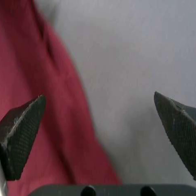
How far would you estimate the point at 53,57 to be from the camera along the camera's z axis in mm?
192

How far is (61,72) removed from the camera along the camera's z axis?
0.625 feet

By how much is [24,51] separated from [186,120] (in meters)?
0.20

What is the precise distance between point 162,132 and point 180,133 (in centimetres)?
9.2

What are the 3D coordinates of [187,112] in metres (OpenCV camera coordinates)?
(0.056, 0.007, 0.088)

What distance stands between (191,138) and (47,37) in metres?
0.19

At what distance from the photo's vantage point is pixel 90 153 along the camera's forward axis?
181 millimetres

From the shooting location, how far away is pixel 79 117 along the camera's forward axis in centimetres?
18.6

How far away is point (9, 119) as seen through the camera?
0.263 ft

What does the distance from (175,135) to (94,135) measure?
109 millimetres

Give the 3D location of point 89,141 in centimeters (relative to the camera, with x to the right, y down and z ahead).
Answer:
(-1.2, 4.5, 18.4)

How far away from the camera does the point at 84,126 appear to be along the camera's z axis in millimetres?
185

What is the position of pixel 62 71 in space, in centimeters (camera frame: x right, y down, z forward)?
(-5.1, -2.9, 19.1)

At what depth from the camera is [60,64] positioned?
0.19 m

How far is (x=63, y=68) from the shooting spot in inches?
7.50

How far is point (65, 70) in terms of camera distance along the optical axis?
0.19m
